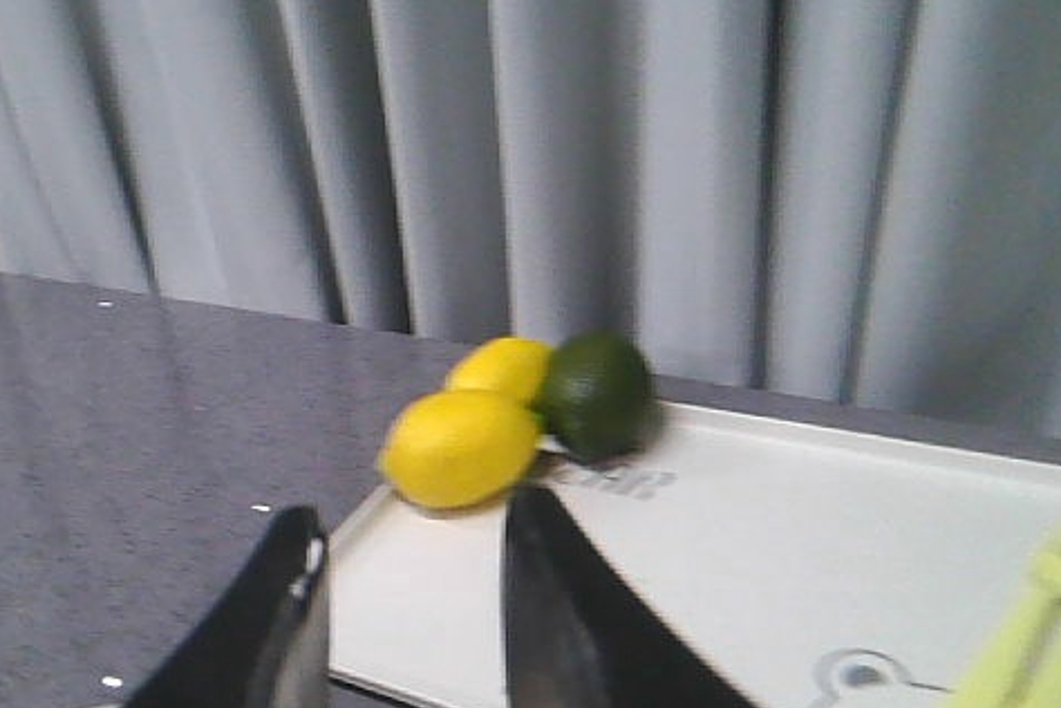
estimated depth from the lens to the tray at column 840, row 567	541mm
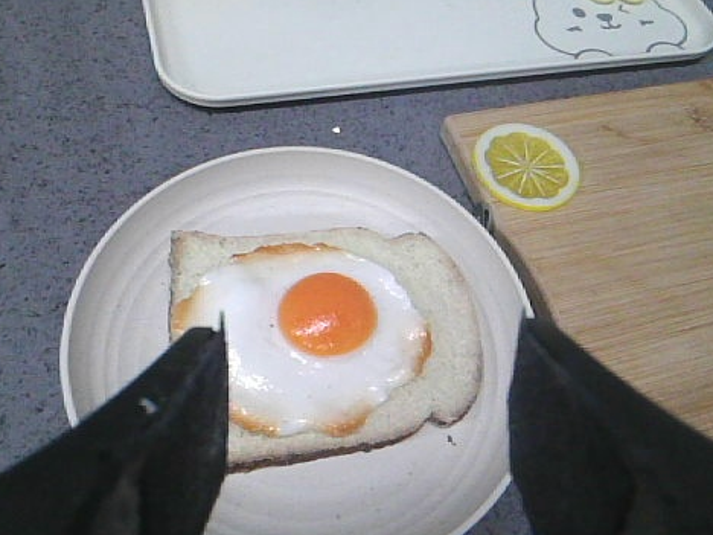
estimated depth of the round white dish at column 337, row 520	289mm
